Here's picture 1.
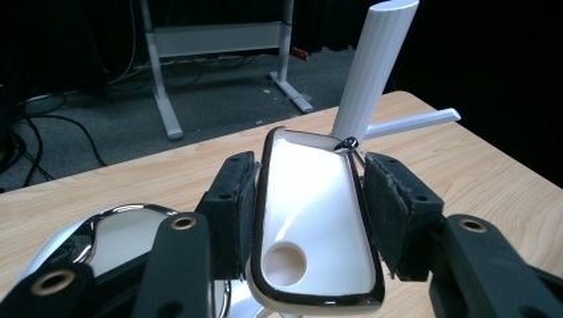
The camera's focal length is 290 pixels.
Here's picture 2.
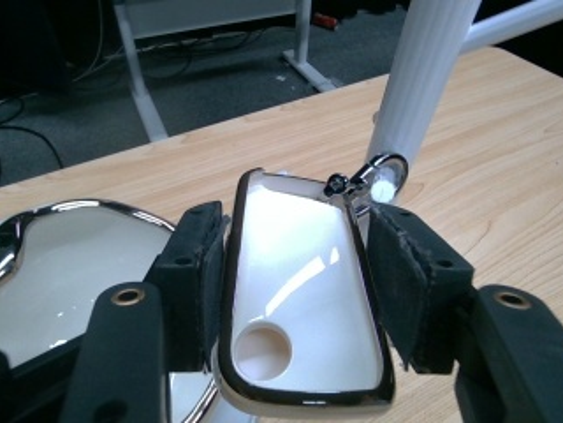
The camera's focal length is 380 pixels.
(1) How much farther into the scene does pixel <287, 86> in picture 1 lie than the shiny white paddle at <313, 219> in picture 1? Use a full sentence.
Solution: Measured from the camera, pixel <287, 86> in picture 1 sits behind the shiny white paddle at <313, 219> in picture 1 by 1.75 m.
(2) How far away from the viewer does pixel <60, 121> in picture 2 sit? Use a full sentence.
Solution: The camera is separated from pixel <60, 121> in picture 2 by 1.49 m.
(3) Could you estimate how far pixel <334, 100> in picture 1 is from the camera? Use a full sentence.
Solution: The distance between the lens and pixel <334, 100> in picture 1 is 1.84 m.
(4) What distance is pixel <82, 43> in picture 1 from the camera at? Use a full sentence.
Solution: Seen from the camera, pixel <82, 43> in picture 1 lies at a depth of 1.27 m.
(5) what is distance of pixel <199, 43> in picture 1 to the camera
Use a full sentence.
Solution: Measured from the camera, pixel <199, 43> in picture 1 is 1.53 m away.
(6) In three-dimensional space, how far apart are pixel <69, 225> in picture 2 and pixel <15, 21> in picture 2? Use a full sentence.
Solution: distance from pixel <69, 225> in picture 2 to pixel <15, 21> in picture 2 is roughly 1.50 m
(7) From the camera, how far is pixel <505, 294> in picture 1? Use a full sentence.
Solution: Seen from the camera, pixel <505, 294> in picture 1 lies at a depth of 0.05 m.
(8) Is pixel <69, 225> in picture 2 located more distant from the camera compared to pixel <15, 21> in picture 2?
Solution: no
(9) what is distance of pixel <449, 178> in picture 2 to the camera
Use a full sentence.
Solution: Pixel <449, 178> in picture 2 sits 0.37 m from the camera.
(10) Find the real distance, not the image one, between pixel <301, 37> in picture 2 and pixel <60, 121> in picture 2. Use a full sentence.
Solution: The distance of pixel <301, 37> in picture 2 from pixel <60, 121> in picture 2 is about 1.08 m.
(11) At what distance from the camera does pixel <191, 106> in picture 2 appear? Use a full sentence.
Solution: The depth of pixel <191, 106> in picture 2 is 1.57 m.
